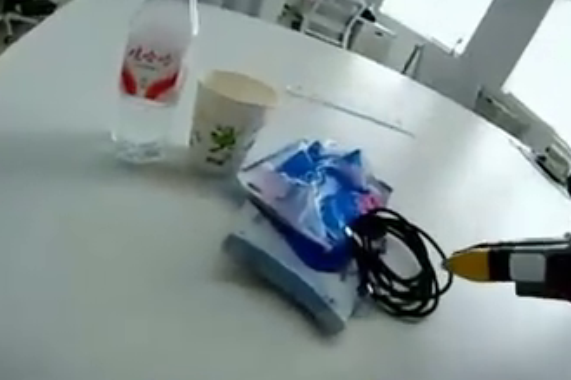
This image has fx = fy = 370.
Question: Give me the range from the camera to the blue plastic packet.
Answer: 27.3 centimeters

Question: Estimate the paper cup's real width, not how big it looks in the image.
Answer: 5.7 centimeters

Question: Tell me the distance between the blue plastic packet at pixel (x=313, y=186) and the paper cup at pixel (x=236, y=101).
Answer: 8.9 centimeters

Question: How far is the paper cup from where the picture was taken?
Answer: 26.9 centimeters

